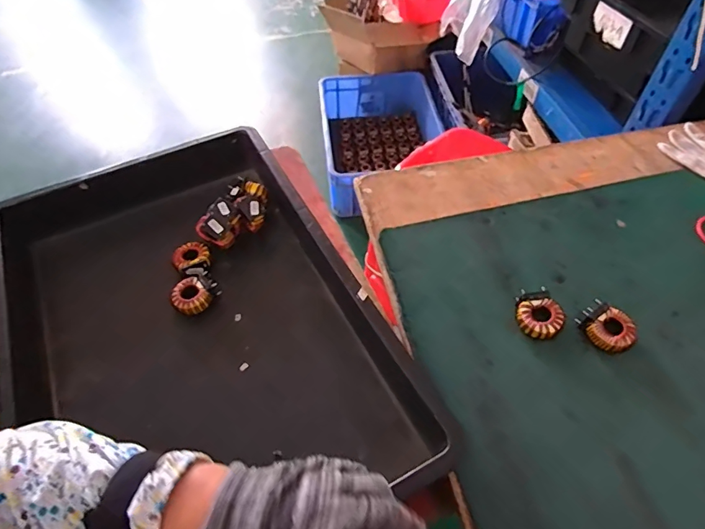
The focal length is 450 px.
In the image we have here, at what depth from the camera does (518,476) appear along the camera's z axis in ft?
1.355

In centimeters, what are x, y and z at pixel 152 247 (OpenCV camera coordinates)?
(-28.9, -2.5, 64.8)

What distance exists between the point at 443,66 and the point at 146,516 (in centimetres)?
177.2

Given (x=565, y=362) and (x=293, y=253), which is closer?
(x=565, y=362)

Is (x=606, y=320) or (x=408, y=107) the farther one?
(x=408, y=107)

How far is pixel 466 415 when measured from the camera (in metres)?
0.452

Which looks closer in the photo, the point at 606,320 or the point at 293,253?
the point at 606,320

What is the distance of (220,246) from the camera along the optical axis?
60.2 cm

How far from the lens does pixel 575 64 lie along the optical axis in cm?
106.3

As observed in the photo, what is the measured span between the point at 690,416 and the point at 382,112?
5.252 ft

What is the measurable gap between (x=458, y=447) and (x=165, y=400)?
1.040ft

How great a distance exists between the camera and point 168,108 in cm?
208.2

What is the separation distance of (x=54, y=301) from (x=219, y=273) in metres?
0.205

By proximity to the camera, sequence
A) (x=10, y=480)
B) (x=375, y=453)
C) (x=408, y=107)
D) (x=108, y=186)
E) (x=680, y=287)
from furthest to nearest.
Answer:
1. (x=408, y=107)
2. (x=108, y=186)
3. (x=680, y=287)
4. (x=375, y=453)
5. (x=10, y=480)

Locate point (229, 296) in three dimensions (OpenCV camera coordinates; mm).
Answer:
(-158, 41, 577)

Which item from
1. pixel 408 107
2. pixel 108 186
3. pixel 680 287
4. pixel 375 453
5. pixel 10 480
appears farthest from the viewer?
pixel 408 107

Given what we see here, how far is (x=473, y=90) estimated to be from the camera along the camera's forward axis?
1772 mm

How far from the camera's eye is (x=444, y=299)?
0.536 meters

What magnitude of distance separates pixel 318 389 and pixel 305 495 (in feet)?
0.806

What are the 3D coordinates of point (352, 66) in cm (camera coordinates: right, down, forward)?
(0.1, -80.1, 181.8)

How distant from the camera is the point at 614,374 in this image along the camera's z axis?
0.466 m

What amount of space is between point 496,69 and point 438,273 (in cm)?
87.6

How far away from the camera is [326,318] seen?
55.1 centimetres
